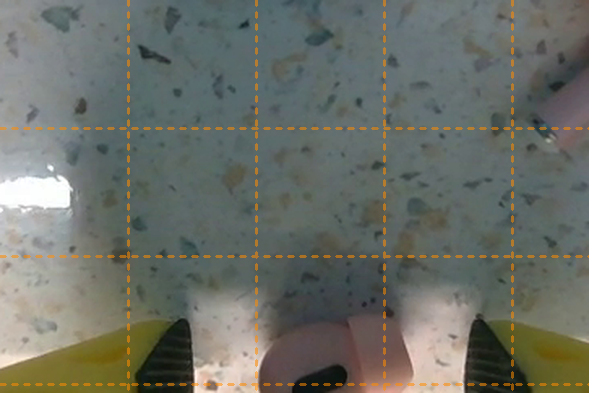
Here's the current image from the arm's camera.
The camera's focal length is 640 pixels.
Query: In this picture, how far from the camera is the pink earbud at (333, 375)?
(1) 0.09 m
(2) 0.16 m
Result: 1
